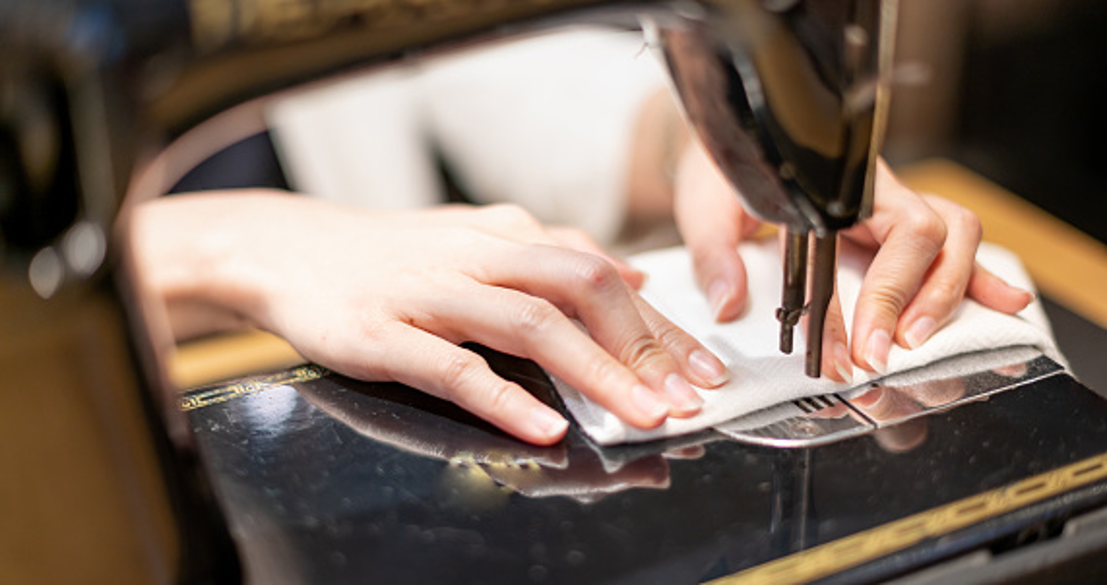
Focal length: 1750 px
Compare the depth of the spot at (235, 217) and the spot at (574, 423); which is closer to the camera? Answer in JSON.
Answer: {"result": "spot at (574, 423)"}
the white fabric located at (788, 369) further than 0.2 metres from cam
Answer in JSON.
Answer: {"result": true}
please estimate depth for the spot at (1049, 498)
In meters, please. Answer in JSON.
Answer: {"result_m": 0.430}
How far into the scene is the spot at (1036, 500), counting from the camera, in meters? Answer in JSON.
Answer: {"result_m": 0.429}
Estimate, in the real 3D scene, the distance from the spot at (574, 423) to the white fabric located at (788, 369). In meters, please. Answer in JSON.
Answer: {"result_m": 0.059}
